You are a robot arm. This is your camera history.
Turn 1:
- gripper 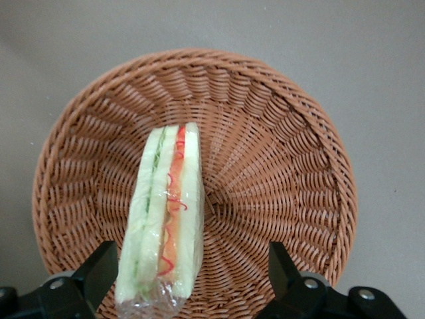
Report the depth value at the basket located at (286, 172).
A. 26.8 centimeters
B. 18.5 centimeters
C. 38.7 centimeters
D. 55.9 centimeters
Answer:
A
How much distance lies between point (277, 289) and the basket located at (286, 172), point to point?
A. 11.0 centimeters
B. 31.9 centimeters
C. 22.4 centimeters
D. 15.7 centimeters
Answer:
D
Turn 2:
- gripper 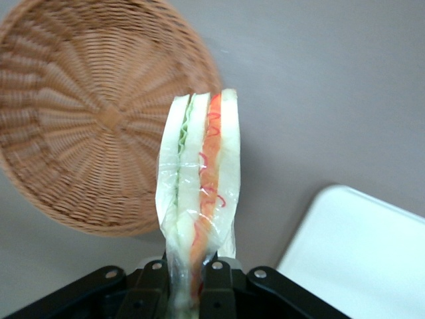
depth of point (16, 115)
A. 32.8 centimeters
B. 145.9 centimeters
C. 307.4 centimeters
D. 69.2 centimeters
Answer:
A
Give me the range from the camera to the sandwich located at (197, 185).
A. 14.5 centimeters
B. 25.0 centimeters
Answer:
A
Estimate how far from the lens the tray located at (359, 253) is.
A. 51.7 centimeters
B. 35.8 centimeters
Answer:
B
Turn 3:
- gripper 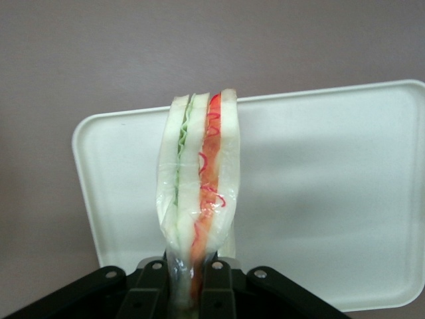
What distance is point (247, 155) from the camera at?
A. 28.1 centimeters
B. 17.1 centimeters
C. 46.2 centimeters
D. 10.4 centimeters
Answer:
A
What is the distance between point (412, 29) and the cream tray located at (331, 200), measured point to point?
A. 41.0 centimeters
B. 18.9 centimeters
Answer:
B
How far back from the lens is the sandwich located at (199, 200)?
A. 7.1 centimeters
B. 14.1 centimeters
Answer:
B
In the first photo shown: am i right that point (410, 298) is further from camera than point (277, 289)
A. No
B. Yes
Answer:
B
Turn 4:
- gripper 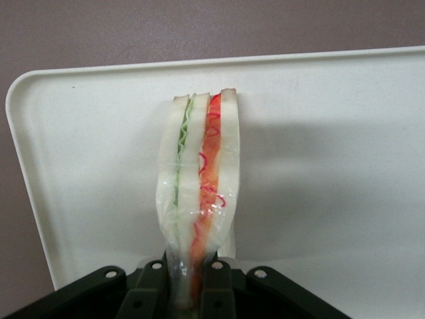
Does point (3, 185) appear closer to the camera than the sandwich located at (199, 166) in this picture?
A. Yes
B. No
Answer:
B
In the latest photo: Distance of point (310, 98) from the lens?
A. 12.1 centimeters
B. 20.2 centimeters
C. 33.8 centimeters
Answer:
B
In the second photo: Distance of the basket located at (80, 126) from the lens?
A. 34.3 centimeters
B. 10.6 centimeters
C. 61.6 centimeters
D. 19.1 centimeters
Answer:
A
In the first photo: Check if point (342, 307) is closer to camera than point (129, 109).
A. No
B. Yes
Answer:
B
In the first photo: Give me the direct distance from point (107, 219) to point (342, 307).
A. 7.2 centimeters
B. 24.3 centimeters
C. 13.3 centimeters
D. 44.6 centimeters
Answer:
B
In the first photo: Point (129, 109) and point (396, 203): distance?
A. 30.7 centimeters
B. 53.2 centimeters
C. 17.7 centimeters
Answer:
A
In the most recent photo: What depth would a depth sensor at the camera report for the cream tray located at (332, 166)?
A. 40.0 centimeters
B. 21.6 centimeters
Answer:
B
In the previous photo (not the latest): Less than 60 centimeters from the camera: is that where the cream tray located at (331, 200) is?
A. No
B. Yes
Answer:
B
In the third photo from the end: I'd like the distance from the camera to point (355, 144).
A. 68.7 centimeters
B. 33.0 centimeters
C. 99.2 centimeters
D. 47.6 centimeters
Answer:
B
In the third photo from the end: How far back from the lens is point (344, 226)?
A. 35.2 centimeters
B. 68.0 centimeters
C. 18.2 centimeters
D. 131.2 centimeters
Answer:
A
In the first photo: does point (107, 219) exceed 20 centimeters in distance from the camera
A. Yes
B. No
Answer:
A
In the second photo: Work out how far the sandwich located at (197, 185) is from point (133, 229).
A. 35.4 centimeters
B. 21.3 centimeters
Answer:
B
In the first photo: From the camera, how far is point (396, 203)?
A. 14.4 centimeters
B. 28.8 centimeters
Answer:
B
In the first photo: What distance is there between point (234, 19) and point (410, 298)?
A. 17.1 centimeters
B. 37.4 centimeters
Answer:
B
